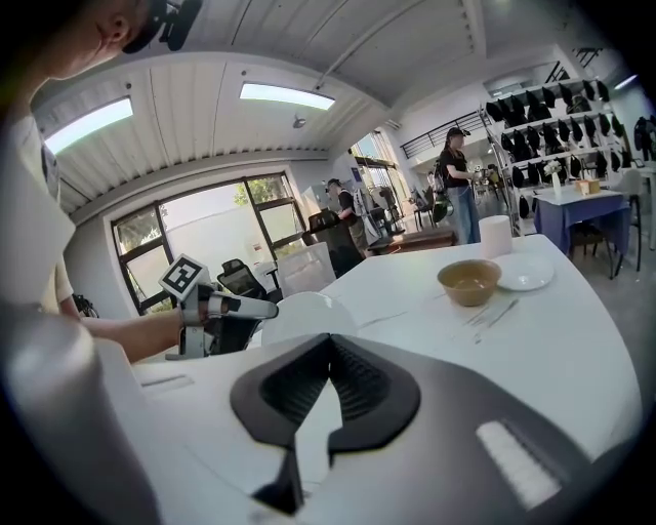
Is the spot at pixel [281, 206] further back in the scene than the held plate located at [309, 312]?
Yes
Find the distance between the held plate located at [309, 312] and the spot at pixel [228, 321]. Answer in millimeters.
Somewhere around 133 millimeters.
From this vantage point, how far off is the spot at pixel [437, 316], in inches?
9.1 inches from the camera.
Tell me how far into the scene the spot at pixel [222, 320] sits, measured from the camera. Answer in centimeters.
The depth is 20.5 centimeters.
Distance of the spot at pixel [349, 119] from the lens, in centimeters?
Looks like 248.7 centimeters.
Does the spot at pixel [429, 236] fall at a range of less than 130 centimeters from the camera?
No
